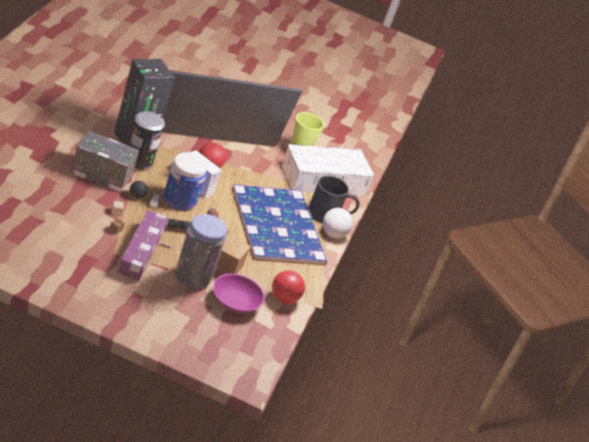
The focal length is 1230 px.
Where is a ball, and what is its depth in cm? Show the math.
Position in the image: (338, 223)
Edges: (337, 208), (337, 238)
Apparent size = 238 - 208 = 30 px
Physical size ≈ 6.6 cm
Distance from the camera = focal length × physical size / apparent size = 1230 × 6.6 / 30 = 270.6 cm
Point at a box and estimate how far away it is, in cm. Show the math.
Position in the image: (324, 163)
Edges: (282, 167), (372, 174)
Apparent size = √((372 - 282)² + (174 - 167)²) = 90 px
Physical size ≈ 21.4 cm
Distance from the camera = focal length × physical size / apparent size = 1230 × 21.4 / 90 = 292.5 cm
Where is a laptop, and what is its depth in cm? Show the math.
Position in the image: (228, 109)
Edges: (167, 101), (289, 119)
Apparent size = √((289 - 167)² + (119 - 101)²) = 123 px
Physical size ≈ 29.7 cm
Distance from the camera = focal length × physical size / apparent size = 1230 × 29.7 / 123 = 297.0 cm
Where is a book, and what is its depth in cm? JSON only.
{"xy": [279, 225], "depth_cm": 272.9}
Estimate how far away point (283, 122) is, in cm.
292.0
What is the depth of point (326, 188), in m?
2.83
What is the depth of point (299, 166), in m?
2.84
